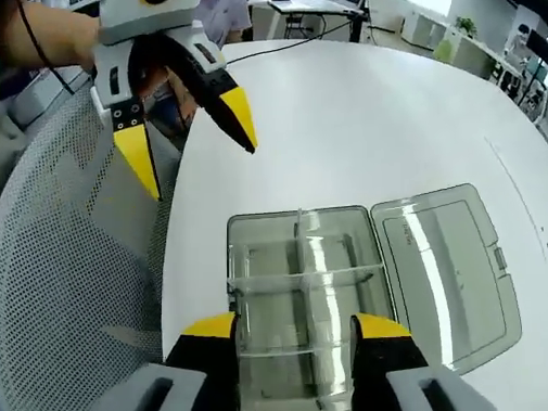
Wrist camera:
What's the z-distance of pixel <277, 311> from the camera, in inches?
around 7.2 inches
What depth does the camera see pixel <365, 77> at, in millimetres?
around 415 millimetres
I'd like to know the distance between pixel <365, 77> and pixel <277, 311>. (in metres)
around 0.480 metres
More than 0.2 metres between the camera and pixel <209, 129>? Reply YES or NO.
YES
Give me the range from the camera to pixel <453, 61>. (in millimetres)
around 2105 millimetres
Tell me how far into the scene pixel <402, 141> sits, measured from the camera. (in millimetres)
around 298 millimetres
